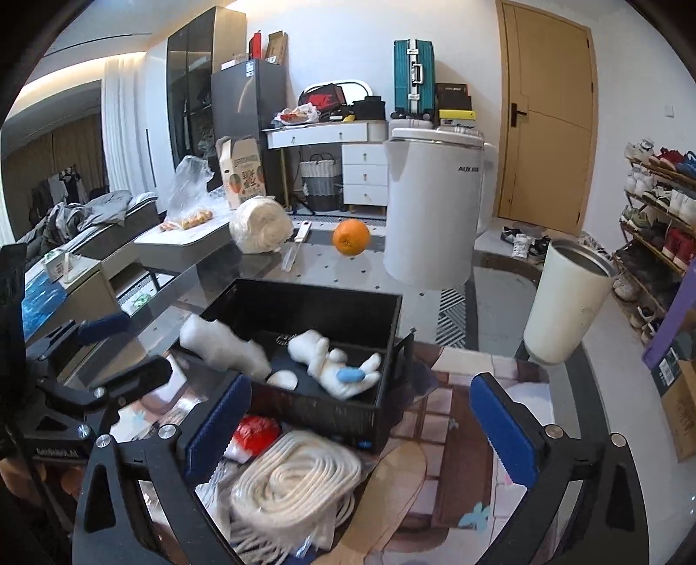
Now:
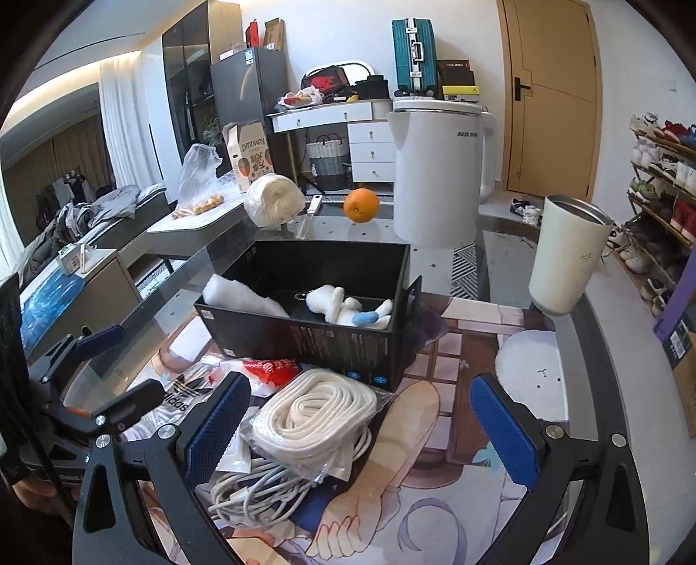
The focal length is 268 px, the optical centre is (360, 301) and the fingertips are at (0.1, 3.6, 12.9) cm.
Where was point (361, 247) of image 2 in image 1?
[350, 294]
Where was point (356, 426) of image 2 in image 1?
[339, 497]
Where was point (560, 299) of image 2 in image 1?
[557, 351]
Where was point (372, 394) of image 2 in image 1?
[356, 461]
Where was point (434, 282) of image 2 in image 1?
[422, 315]
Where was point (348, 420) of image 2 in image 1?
[331, 493]
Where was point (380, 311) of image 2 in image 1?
[367, 368]
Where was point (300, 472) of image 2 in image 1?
[282, 541]
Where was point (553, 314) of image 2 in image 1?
[547, 363]
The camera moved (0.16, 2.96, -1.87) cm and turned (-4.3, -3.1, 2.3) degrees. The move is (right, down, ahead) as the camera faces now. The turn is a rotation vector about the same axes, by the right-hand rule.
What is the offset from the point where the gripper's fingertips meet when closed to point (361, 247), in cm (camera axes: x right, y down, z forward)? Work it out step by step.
In image 1: (350, 294)
Lens distortion: small
Corrected for the turn = (350, 294) rotated by (4.3, 3.1, -2.3) degrees = (364, 274)
Parallax in y = 274 - 247 = 27 px
Pixels from centre = 274 - 301 = -27 px
Depth = (focal length * move down - pixels from centre * move ahead) / parallax = (268 * 2.96 - (-27) * (-1.87)) / 27 = (793.28 - 50.49) / 27 = 742.79 / 27 = 27.5 cm
Right of the camera = (x - centre x) * depth / focal length = (361 - 360) * 27.5 / 268 = 0.1 cm
Down from the camera = (y - centre y) * depth / focal length = (247 - 301) * 27.5 / 268 = -5.5 cm
Offset = (right, down, depth) - fingertips = (0.1, -5.5, 27.5) - (0.1, 3.6, 12.9) = (0.0, -9.1, 14.6) cm
Would closing now pinch that exact spot? no
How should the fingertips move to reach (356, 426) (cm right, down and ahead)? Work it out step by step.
In image 1: (339, 497)
Lens distortion: too large to triangulate
Depth by eye: about 15.8 cm
Right of the camera: about -0.3 cm
Down from the camera: about 8.0 cm
Offset = (right, down, depth) - fingertips = (-0.3, 8.0, 15.8) - (0.1, 3.6, 12.9) = (-0.4, 4.4, 2.9) cm
Would closing now pinch that exact spot? no
